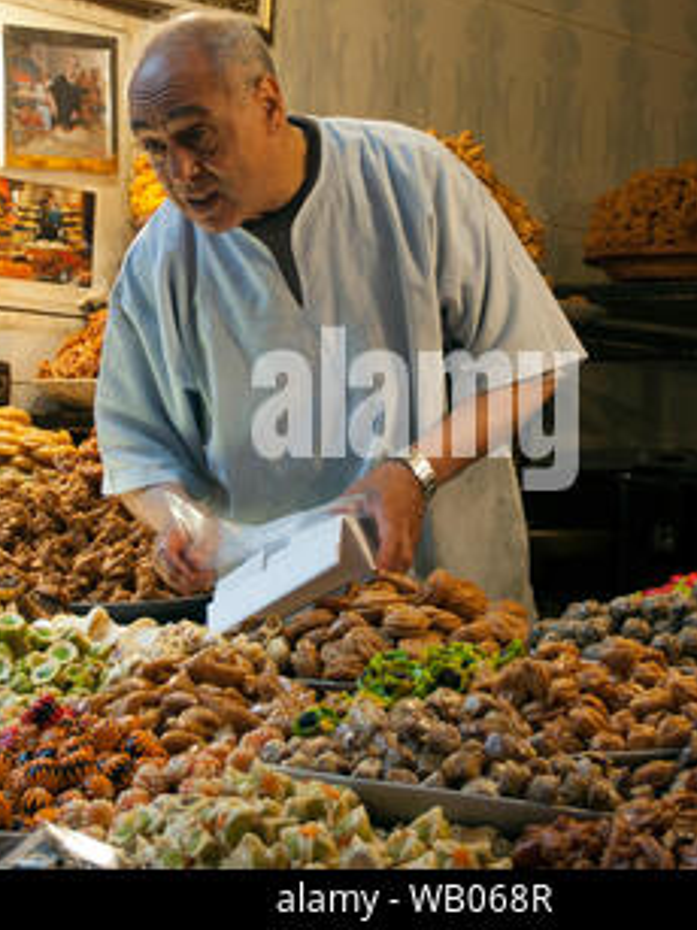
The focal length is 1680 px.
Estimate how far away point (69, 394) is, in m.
5.16
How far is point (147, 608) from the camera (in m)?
3.25
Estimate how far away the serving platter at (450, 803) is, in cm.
143.7
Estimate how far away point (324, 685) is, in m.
2.04
